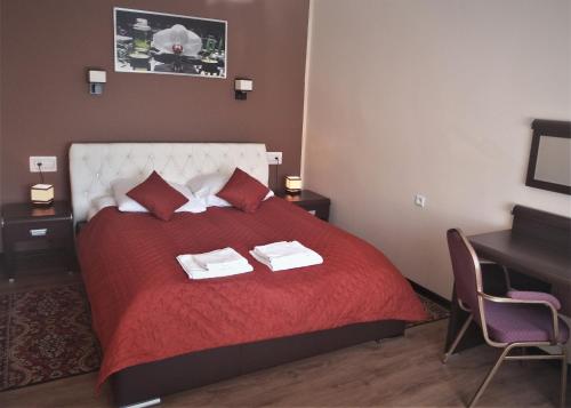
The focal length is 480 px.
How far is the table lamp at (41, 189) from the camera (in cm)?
386.9
